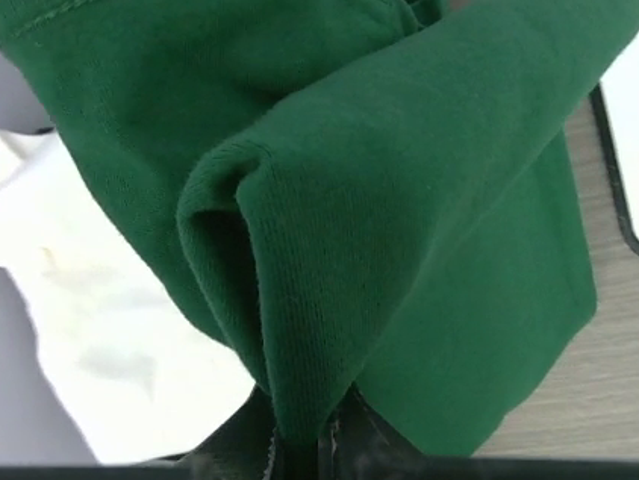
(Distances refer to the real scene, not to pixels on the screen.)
point <329, 191> distance from point <344, 203> - 4 mm.
true distance point <141, 320> to point <81, 244> - 57 mm.
depth excess of point <141, 320> over point <279, 276> - 246 mm.
direct distance point <171, 339>–point <279, 276> - 257 mm.
point <81, 244> observed depth - 352 mm.
point <329, 191> z distance from camera - 107 mm.
sensor-to-point <344, 203> distance - 108 mm.
camera depth of point <571, 183> - 319 mm.
